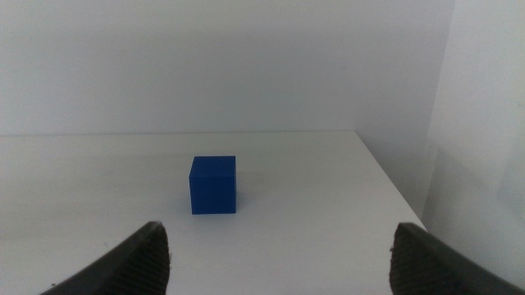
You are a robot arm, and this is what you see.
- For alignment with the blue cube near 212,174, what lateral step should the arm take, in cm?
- 6.1 centimetres to the left
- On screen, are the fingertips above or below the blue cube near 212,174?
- below
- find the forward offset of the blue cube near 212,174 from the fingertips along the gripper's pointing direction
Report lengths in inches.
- 10.7 inches
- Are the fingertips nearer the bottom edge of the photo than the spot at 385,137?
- yes
